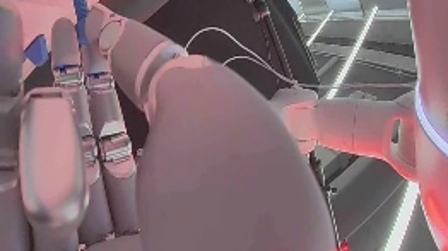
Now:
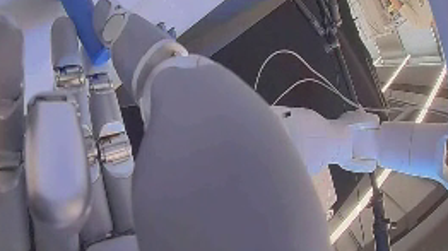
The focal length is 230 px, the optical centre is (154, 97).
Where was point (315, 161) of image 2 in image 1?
hidden
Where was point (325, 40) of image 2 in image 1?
[254, 8]
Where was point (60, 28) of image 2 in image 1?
moved
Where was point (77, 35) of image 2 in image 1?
moved
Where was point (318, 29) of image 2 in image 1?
out of view
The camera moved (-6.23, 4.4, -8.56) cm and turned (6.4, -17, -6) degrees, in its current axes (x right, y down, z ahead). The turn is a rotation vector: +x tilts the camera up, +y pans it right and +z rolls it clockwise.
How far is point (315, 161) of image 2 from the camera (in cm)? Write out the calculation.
Same point in image 1: hidden, so can't triangulate
Estimated depth ~ 37.2 cm
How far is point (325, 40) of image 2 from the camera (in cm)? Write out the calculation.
Same point in image 1: (254, 8)
Lens distortion: too large to triangulate
Estimated depth ~ 63.1 cm
